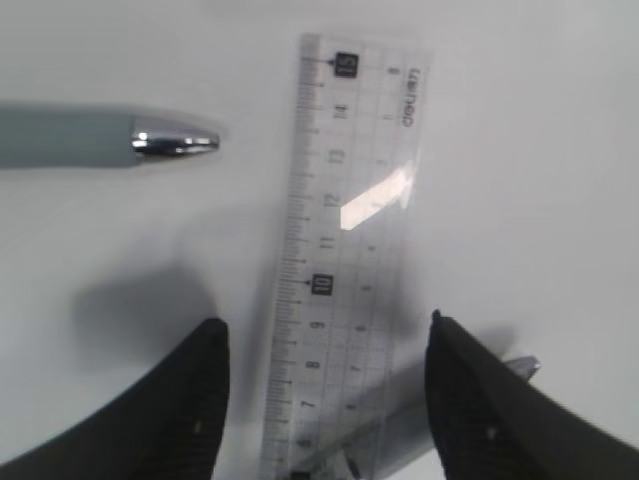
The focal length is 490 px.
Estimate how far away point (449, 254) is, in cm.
12.3
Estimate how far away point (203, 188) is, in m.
0.11
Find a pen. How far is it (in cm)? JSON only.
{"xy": [38, 139], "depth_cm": 9.5}
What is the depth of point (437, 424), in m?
0.11
